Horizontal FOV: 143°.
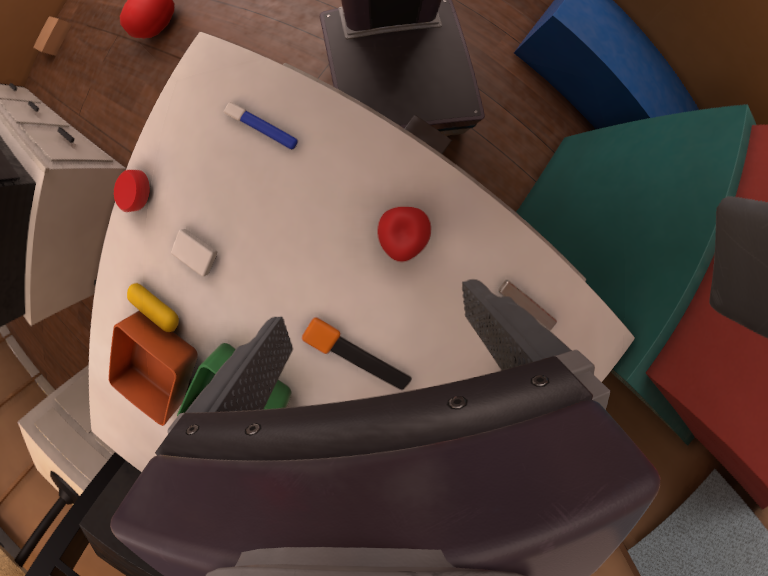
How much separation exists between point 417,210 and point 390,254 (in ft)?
0.154

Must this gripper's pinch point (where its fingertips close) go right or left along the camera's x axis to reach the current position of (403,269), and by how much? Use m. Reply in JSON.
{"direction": "right", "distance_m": 0.026}

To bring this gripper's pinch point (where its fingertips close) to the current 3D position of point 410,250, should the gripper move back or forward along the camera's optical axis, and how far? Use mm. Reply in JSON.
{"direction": "forward", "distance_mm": 85}

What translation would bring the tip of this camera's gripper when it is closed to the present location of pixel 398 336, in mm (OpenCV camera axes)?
(22, 37, 158)

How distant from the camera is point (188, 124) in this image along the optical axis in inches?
10.51

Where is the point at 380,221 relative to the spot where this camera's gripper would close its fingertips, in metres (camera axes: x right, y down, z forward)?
(0.003, -0.079, 0.095)

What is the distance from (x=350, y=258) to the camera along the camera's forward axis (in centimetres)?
31.6

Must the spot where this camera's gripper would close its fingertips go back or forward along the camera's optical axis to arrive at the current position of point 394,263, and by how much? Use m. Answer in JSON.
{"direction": "forward", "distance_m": 0.134}

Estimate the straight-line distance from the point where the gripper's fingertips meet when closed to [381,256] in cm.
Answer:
14.1

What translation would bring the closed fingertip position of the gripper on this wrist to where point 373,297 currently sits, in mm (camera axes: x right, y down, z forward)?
(-5, -8, 144)

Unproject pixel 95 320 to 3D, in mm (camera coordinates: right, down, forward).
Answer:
(-462, 52, 336)

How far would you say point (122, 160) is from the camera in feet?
3.037

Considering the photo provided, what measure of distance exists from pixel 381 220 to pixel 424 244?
4.5cm

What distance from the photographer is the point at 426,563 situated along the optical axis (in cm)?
2.9

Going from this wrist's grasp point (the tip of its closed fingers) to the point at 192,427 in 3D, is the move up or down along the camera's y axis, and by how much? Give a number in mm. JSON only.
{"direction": "down", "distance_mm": 21}

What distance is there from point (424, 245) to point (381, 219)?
0.152 feet

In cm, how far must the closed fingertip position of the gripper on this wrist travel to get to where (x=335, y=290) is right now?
14.9

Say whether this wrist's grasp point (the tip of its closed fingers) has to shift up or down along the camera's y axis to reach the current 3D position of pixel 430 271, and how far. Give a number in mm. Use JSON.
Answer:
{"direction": "up", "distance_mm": 35}

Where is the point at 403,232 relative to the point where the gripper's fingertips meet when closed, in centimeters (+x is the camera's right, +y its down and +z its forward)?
(2.4, -6.7, 8.6)

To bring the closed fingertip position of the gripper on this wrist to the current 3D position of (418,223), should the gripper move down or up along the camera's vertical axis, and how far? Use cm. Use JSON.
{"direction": "up", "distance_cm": 7.5}
